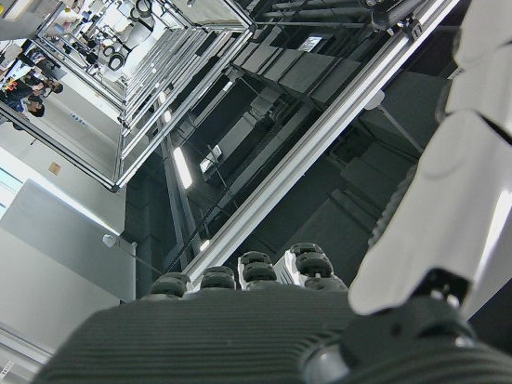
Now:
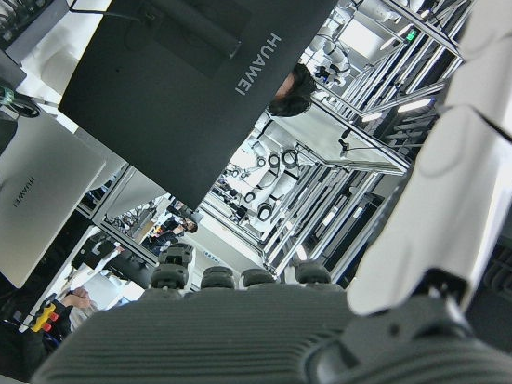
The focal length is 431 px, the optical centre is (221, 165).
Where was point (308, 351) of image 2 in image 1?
on the gripper
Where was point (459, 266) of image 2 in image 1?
on the gripper
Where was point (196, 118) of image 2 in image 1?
out of view
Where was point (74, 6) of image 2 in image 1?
out of view
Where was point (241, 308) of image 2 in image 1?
on the gripper
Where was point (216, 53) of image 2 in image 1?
out of view
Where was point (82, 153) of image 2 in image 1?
out of view
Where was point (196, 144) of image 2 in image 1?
out of view
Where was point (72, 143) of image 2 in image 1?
out of view
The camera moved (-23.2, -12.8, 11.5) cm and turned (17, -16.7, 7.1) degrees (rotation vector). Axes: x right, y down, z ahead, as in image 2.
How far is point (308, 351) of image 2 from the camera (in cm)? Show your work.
Match in image 1: it moves with the camera, so can't triangulate
Estimated depth: about 9.4 cm
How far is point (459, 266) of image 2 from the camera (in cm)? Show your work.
Match in image 1: it moves with the camera, so can't triangulate
Estimated depth: about 8.5 cm
